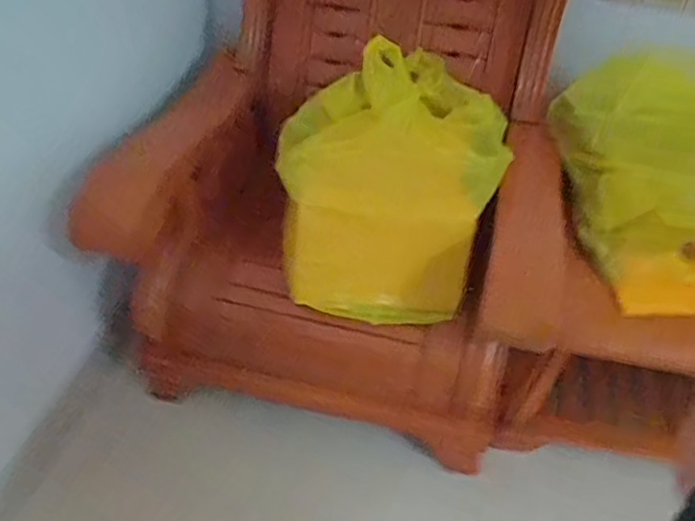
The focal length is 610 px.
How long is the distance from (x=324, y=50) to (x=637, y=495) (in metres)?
1.200

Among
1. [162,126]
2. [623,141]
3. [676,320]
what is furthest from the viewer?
[162,126]

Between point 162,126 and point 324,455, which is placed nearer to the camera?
point 324,455

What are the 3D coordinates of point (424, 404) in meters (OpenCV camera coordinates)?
(0.148, 0.278, 1.168)

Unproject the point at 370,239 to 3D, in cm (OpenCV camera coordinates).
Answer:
(4.0, -3.5, 102.8)

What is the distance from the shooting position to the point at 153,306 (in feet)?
3.934

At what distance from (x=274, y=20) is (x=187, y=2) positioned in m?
0.272

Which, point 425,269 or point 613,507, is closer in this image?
point 425,269

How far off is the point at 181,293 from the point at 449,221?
51.5 centimetres

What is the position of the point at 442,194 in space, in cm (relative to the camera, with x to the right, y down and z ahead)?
(16.4, -11.3, 103.6)

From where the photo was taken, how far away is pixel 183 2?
151.6 centimetres

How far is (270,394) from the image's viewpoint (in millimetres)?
1224

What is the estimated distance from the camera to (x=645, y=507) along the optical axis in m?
1.317

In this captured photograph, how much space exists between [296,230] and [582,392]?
62.9cm

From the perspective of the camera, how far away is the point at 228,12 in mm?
1488

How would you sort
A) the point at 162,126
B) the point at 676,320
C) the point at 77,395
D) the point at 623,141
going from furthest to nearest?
the point at 162,126 > the point at 77,395 > the point at 623,141 > the point at 676,320

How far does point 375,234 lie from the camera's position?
1.025m

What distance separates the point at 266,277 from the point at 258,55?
57.7 cm

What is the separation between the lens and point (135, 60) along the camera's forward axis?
1.601m

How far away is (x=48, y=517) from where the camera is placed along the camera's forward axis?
1.266 m

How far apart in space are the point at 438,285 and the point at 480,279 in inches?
2.98

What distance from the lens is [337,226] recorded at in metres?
1.013

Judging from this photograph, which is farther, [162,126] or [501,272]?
[162,126]
